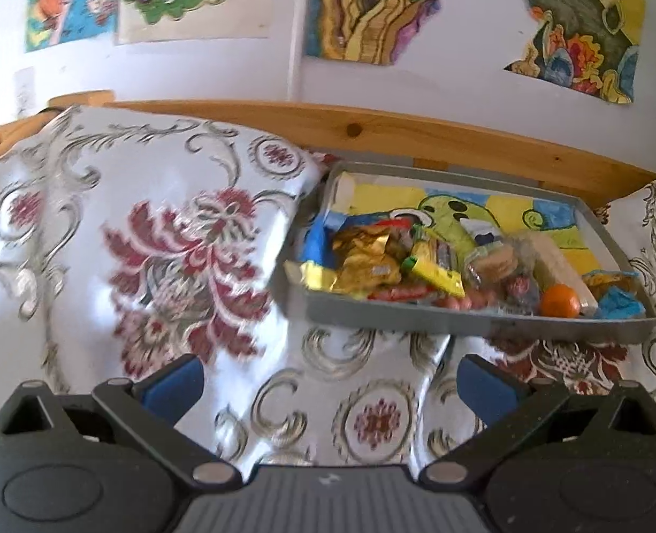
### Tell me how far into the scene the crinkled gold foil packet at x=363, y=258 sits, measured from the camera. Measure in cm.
around 35.5 centimetres

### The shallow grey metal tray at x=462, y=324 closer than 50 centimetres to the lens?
yes

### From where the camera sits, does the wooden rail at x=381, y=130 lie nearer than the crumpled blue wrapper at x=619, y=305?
no

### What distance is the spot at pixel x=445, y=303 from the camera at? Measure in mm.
around 324 millimetres

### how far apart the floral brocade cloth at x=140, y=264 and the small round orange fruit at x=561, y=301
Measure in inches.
around 14.0 inches

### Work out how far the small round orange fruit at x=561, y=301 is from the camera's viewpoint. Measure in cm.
around 29.9 centimetres

